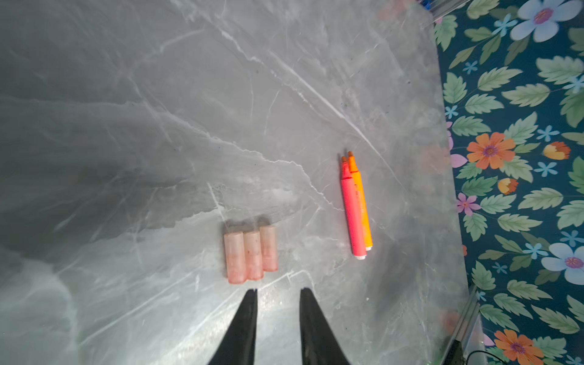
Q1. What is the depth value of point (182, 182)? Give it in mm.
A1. 152

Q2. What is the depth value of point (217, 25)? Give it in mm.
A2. 175

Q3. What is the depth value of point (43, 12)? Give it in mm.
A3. 115

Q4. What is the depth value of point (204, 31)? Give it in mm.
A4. 168

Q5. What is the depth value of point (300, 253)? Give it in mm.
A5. 215

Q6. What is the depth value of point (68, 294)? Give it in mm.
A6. 114

